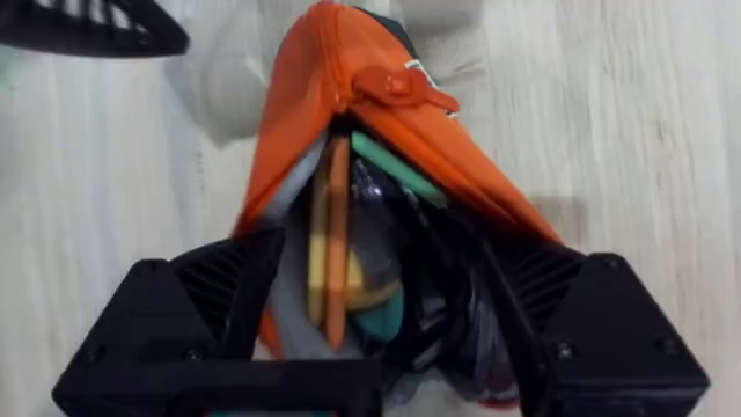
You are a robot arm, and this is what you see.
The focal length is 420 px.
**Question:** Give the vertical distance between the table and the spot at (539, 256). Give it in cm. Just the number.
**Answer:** 14.6

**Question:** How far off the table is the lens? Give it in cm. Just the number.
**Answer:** 26.6

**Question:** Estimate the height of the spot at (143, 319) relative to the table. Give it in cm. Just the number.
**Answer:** 17.5

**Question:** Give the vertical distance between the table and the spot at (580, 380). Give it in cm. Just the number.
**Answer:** 18.5

